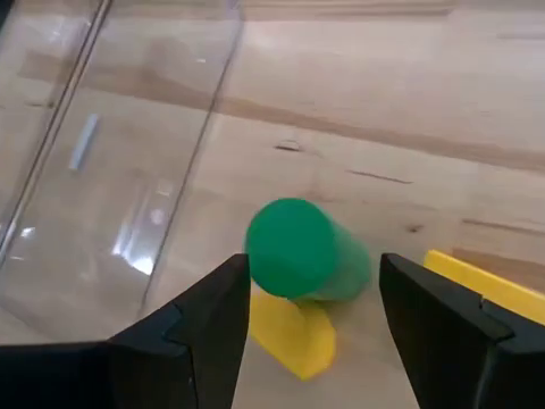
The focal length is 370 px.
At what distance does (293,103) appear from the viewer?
195mm

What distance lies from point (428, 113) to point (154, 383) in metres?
0.16

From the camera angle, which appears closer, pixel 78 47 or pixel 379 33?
pixel 379 33

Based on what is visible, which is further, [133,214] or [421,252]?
[133,214]

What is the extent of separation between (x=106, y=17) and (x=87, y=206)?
148 millimetres

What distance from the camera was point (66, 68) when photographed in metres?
0.28

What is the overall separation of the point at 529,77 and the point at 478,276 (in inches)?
3.49

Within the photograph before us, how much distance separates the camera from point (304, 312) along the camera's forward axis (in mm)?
156

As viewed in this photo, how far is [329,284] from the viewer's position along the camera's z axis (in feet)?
0.37

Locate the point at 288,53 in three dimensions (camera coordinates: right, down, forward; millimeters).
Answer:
(9, -83, 204)

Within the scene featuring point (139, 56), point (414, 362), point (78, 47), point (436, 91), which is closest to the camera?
point (414, 362)

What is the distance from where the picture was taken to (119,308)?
208mm

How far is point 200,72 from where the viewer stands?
22.7 cm

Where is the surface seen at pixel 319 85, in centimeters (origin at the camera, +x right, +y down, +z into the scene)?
(2.5, -6.2, 19.1)

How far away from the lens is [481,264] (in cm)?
14.2

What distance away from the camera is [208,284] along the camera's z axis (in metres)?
0.08

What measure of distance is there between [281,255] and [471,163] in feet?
0.32

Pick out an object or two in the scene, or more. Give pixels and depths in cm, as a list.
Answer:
- green round block (307, 250): 10.8 cm
- yellow block (290, 334): 15.5 cm
